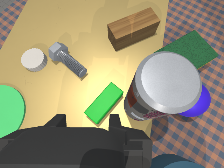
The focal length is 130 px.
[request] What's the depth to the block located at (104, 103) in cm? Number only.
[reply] 20.6
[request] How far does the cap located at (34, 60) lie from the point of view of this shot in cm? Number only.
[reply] 24.4
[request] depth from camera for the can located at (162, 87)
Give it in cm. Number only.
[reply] 10.2
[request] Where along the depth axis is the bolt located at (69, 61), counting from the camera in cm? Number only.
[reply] 23.1
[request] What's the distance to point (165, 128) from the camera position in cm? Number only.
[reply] 22.2
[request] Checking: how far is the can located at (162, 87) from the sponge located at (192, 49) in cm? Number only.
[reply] 17.1
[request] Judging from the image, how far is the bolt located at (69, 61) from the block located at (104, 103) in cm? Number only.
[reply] 9.4
